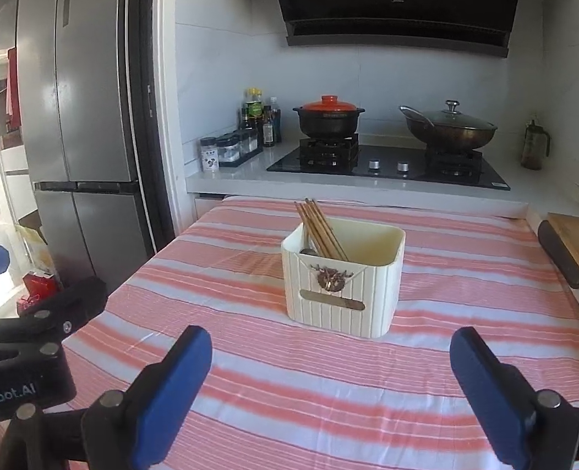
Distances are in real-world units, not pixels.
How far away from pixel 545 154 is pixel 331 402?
1.226 m

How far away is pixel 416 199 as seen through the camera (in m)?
0.846

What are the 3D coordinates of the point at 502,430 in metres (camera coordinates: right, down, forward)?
(0.057, 0.056, 0.069)

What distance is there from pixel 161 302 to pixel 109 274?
95.9cm

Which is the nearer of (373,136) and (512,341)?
(512,341)

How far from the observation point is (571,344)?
368mm

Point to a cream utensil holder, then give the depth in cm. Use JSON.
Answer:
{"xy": [344, 288], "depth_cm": 44.1}

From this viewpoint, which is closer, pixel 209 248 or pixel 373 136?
pixel 209 248

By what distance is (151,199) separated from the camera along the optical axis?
1.042 metres

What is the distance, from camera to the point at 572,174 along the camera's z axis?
79.5cm

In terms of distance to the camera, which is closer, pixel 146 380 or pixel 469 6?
pixel 146 380

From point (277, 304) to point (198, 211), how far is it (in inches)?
25.89

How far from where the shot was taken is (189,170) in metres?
1.064

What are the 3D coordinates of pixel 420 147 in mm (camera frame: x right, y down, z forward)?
(534, -367, 1291)

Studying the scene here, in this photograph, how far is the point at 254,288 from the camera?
0.589 metres

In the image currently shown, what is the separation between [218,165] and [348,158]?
0.432m

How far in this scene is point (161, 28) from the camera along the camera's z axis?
0.789m

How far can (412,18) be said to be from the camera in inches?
38.58
